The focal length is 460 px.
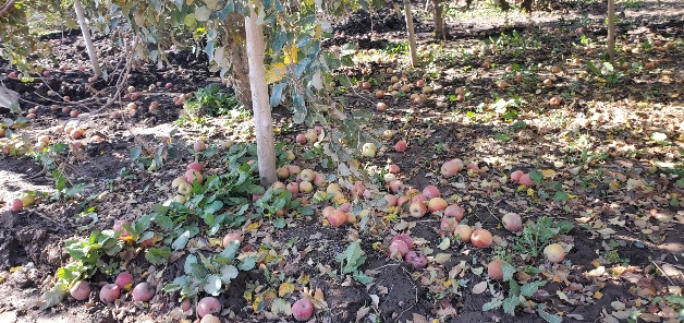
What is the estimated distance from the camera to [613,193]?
3.16 metres

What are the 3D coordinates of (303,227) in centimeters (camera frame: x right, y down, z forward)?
(-25, 43, 301)

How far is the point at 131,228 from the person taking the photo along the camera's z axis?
2822 millimetres

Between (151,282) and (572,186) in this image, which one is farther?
(572,186)

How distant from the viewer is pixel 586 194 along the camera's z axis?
3175 millimetres

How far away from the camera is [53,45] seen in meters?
9.12

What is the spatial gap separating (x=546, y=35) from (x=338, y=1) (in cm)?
573

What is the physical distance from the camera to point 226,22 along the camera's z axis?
374cm

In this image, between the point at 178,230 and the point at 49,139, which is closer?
the point at 178,230

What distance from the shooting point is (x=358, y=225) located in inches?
117

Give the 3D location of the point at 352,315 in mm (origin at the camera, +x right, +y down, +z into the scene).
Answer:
(53, 785, 2338)

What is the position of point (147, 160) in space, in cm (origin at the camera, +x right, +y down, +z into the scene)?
(-172, 0, 407)

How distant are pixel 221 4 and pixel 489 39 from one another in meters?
6.04

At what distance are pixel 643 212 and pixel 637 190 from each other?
249mm

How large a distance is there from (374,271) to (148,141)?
2.98 meters

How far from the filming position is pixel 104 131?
5.07m

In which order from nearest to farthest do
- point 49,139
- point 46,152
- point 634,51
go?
point 46,152 < point 49,139 < point 634,51

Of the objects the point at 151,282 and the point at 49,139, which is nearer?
the point at 151,282

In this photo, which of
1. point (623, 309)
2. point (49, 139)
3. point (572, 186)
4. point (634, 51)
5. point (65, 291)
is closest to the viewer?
point (623, 309)

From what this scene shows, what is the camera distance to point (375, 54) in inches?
286

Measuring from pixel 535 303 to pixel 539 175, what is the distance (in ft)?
3.97

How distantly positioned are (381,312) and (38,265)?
7.30ft

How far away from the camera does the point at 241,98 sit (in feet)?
16.5
